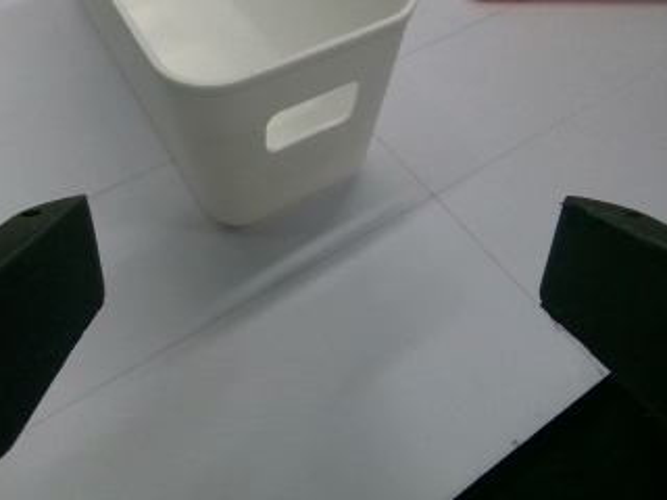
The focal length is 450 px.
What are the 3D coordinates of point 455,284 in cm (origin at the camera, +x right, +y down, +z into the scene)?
(5.5, 1.6, 21.2)

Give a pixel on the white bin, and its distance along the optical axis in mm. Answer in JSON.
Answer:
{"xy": [267, 92], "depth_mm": 145}

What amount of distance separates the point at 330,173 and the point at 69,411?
15.0cm

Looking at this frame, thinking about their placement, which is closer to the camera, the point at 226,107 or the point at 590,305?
the point at 590,305

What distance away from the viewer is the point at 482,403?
0.612 feet

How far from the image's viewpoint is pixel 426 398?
0.185m

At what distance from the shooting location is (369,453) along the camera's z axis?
0.172 m

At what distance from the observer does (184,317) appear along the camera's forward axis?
0.191 metres

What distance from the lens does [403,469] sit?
0.171 meters

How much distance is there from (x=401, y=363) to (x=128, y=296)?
4.80 inches

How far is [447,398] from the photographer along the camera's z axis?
7.31 inches

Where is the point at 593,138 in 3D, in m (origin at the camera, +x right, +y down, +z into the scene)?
(0.143, -0.062, 0.264)

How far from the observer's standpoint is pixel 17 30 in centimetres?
27.6

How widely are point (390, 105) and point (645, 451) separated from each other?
0.654ft

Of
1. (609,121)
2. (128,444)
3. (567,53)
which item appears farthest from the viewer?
(567,53)

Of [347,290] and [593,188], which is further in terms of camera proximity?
[593,188]

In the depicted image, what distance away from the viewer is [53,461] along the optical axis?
0.521 feet

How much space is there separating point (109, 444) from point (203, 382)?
0.135 feet
